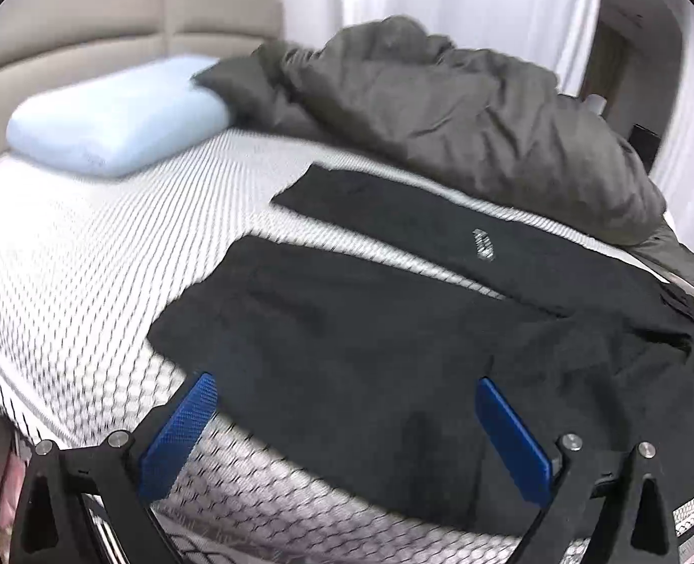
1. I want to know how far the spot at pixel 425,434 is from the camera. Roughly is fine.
15 cm
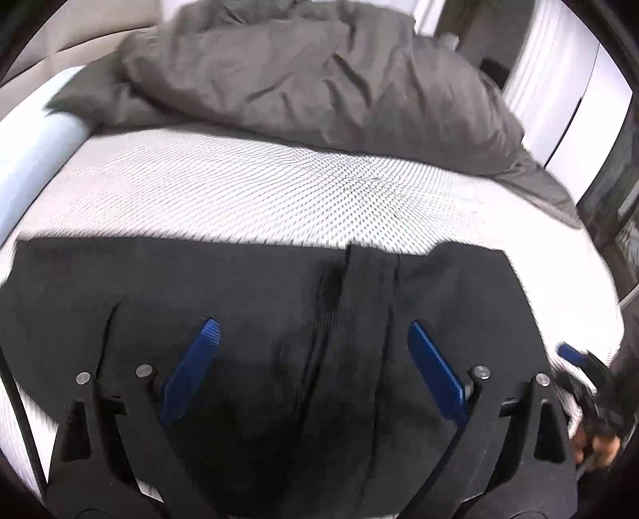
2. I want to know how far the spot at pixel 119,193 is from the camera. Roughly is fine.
22 cm
